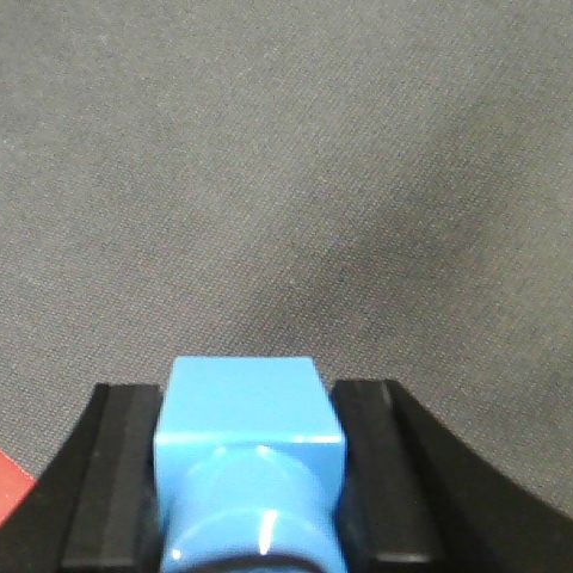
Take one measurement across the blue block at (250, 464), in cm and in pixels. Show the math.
Actual size: about 2.8 cm
Opposite edges: (155, 464), (343, 464)
Size in the image = 343 - 155 = 188 px
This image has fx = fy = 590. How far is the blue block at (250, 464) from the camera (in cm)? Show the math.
Depth = focal length * actual size / size in the image = 590 * 2.8 / 188 = 8.8 cm
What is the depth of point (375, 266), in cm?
27.5
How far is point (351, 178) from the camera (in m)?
0.283
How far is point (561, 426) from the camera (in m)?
0.255
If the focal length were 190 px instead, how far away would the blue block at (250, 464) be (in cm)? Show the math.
Depth = focal length * actual size / size in the image = 190 * 2.8 / 188 = 2.8 cm
